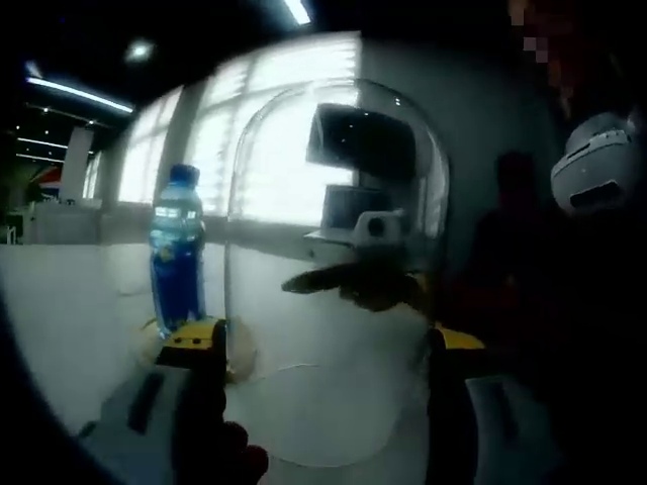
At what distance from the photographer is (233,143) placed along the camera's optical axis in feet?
5.533

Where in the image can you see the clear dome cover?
(334, 264)

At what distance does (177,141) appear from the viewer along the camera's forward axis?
2.019m

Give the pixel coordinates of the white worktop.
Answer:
[71,313]

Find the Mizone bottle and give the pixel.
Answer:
[176,253]

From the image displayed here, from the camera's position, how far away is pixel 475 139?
3.484 feet

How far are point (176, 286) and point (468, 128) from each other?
5.283ft

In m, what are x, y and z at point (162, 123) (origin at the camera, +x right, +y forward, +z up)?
(-2.608, 2.256, 1.724)

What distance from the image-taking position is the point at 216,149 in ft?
5.740

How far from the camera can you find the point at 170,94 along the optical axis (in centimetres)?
231.3

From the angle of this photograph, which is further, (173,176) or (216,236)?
(216,236)

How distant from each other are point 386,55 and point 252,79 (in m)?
1.363

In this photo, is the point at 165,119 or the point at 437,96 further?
the point at 165,119

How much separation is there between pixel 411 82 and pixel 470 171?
80.5cm

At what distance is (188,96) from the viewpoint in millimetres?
2081

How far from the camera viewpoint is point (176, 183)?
18.5cm

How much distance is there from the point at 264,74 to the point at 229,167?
42.04 inches

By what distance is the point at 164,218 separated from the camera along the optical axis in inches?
6.84

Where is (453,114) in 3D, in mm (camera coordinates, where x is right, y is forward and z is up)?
(857, 1116, 815)
